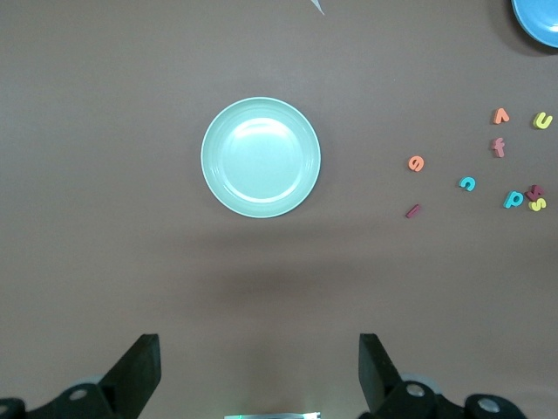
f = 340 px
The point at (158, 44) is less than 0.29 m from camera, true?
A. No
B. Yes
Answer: A
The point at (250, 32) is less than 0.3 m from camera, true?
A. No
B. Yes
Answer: A
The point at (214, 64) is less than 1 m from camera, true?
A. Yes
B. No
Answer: A
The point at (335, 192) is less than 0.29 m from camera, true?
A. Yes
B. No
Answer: B
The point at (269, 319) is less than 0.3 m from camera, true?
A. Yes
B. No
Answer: B
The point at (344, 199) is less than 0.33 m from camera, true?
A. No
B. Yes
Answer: A
